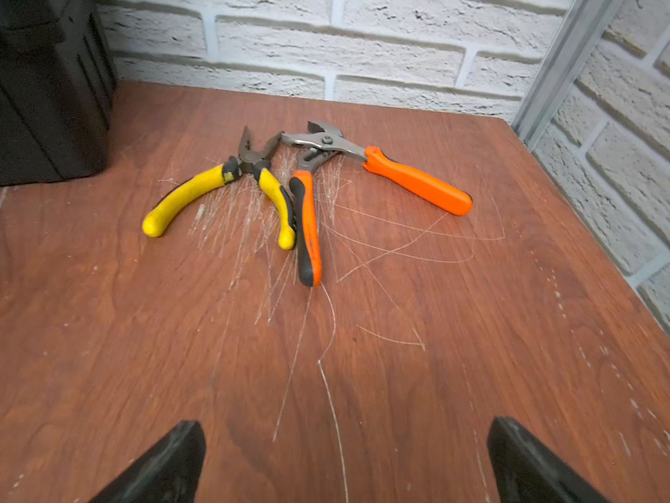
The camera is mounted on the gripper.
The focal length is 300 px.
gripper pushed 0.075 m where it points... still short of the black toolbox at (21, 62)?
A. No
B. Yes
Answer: B.
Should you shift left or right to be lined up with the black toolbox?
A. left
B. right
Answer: A.
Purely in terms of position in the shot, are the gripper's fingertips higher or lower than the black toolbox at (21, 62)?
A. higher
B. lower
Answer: B.
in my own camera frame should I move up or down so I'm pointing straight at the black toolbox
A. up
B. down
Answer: A.
